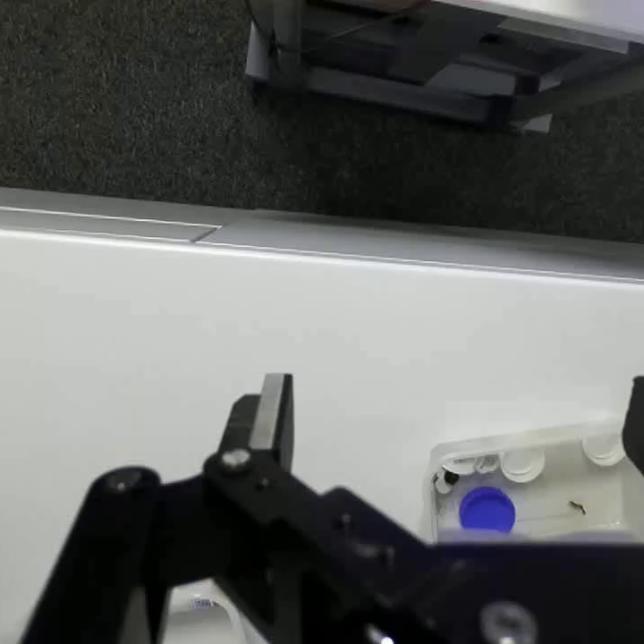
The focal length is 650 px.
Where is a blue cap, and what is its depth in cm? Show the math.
Pixel: (486, 504)
Edges: (460, 506), (514, 510)
Apparent span = sqrt((514 - 460)**2 + (510 - 506)**2) = 54 px
Actual span ~ 3.9 cm
Distance from the camera = focal length * actual span / apparent span = 650 * 3.9 / 54 = 46.9 cm
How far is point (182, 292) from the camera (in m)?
0.41
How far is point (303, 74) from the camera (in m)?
1.09
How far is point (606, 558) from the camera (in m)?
0.10
